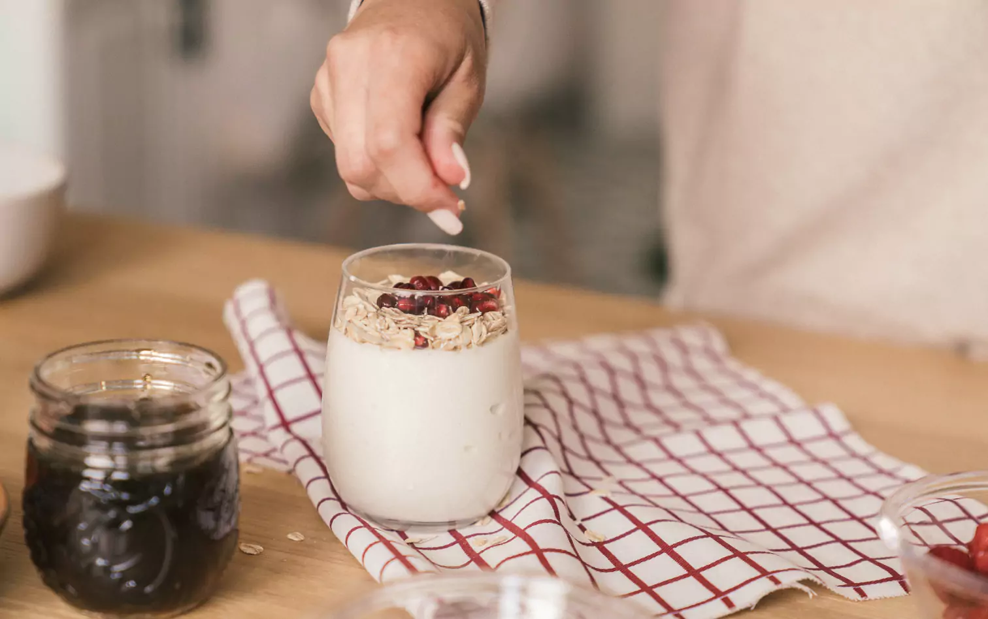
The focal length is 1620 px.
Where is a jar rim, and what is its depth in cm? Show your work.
Position in the image: (134, 347)
Endpoints: (32, 371), (225, 364)
Span in pixels = √((225 − 32)² + (371 − 364)²) = 193 px
Real span ≈ 6.7 cm
Distance from the camera = focal length × real span ÷ span in pixels = 1620 × 6.7 ÷ 193 = 56.2 cm
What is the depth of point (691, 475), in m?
0.699
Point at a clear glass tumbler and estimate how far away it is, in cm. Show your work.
Position in the image: (424, 385)
Endpoints: (420, 529), (426, 245)
Span in pixels = √((426 − 420)² + (529 − 245)²) = 284 px
Real span ≈ 10.8 cm
Distance from the camera = focal length × real span ÷ span in pixels = 1620 × 10.8 ÷ 284 = 61.6 cm
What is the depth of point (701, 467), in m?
0.708
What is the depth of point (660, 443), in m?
0.728
